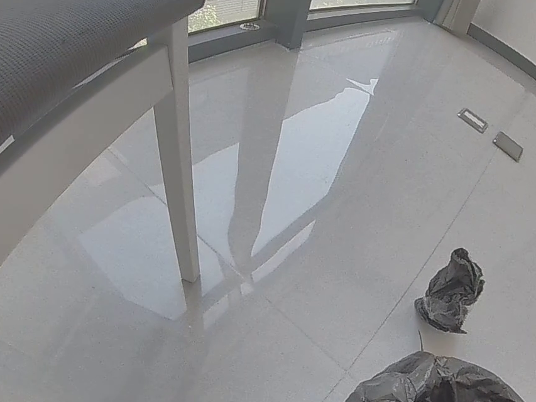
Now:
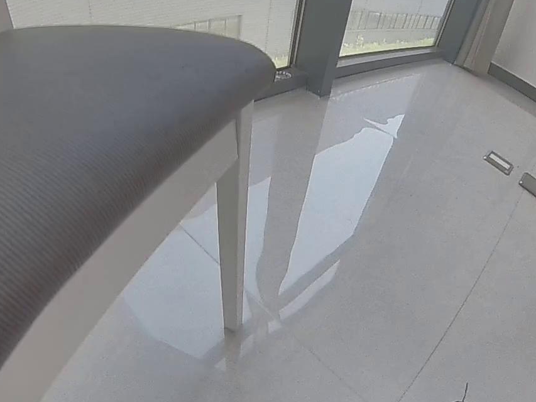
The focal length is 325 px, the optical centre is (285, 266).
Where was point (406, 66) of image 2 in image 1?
[382, 22]
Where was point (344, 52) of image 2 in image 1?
[315, 5]
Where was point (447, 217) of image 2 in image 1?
[416, 170]
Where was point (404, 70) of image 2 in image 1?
[380, 27]
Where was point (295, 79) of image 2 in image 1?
[264, 31]
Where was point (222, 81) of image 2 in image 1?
out of view
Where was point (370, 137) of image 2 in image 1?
[340, 90]
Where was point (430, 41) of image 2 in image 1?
out of view
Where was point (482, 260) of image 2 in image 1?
[451, 215]
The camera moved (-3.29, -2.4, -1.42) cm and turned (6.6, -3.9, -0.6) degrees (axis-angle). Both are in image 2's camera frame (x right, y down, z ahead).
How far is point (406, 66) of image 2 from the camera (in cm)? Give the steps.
Same point in image 1: (382, 22)
Lens distortion: too large to triangulate
Depth by eye: about 162.1 cm
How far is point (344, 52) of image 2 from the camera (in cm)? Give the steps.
Same point in image 1: (315, 5)
Lens distortion: too large to triangulate
Depth by eye: about 130.5 cm
